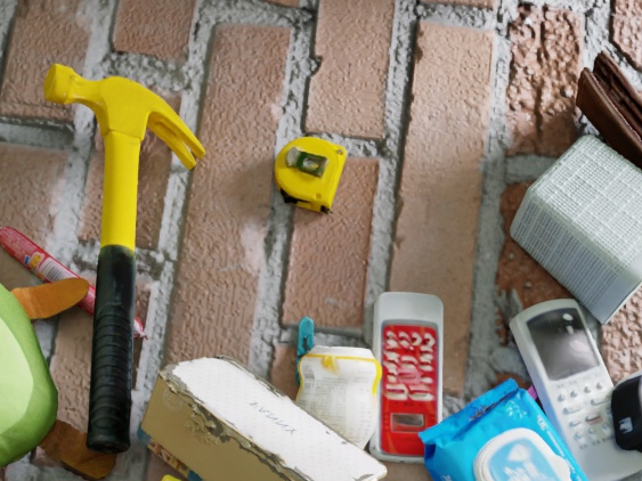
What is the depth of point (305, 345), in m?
0.809
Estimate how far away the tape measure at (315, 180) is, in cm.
85.5
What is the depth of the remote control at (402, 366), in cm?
81.5
